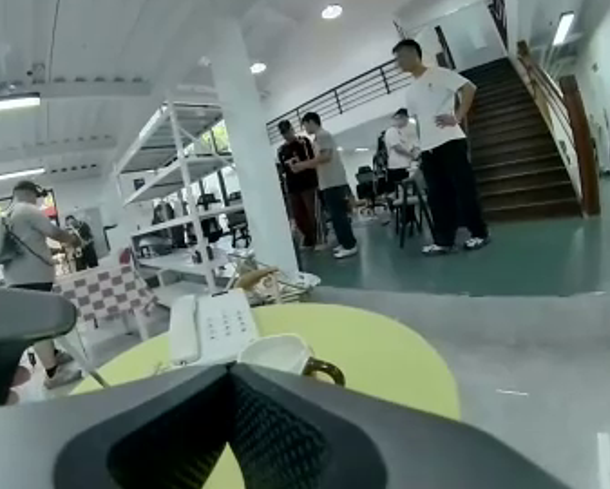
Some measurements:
[INFO] depth of the point at (393, 66): 5.24 m
[INFO] distance from camera to the point at (265, 343): 0.35 m
[INFO] closer to camera (the point at (377, 343) vs the point at (259, 156)): The point at (377, 343)
[INFO] closer to camera (the point at (225, 28) vs the point at (209, 303)): The point at (209, 303)
[INFO] the point at (165, 19) depth: 1.72 m
[INFO] the point at (165, 19)–the point at (377, 343) distance: 2.77 m
[INFO] est. distance the point at (393, 66) to the point at (259, 156): 5.04 m
